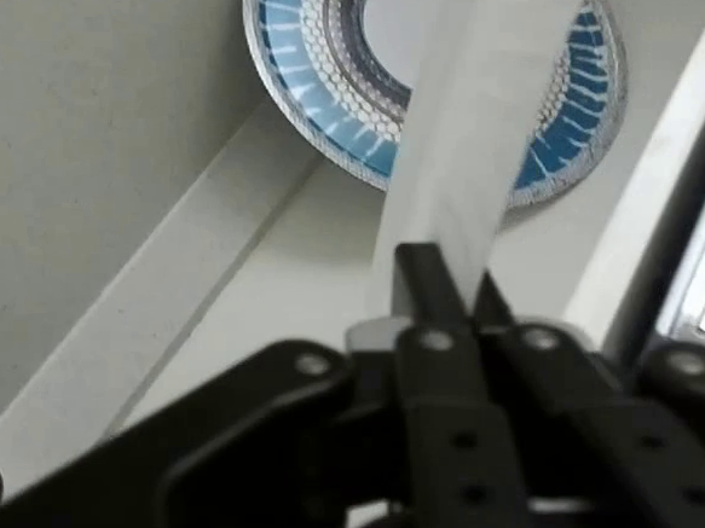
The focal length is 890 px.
Which one is closer up, the spot at (590, 503) or the spot at (11, 313)?
A) the spot at (11, 313)
B) the spot at (590, 503)
B) the spot at (590, 503)
Where along the depth axis is the spot at (50, 317), counting from the camera?
A) 2045 mm
B) 528 mm
C) 829 mm
D) 1302 mm
C) 829 mm
i need the depth for the spot at (610, 427)
A) 105 mm
B) 70 mm
C) 46 mm
A) 105 mm
Guess how far the spot at (462, 79) is from the lens.
A) 95 mm
B) 161 mm
B) 161 mm
depth of the spot at (625, 303)
A) 193 mm
B) 397 mm
B) 397 mm
From the viewpoint of this shot, is the spot at (140, 303) under 2000 mm away?
A) No
B) Yes
B) Yes
What's the as-the-crow-flies distance from the spot at (50, 317) to the spot at (610, 427)?
A) 1373 mm
B) 4135 mm
C) 791 mm
D) 2383 mm
C) 791 mm
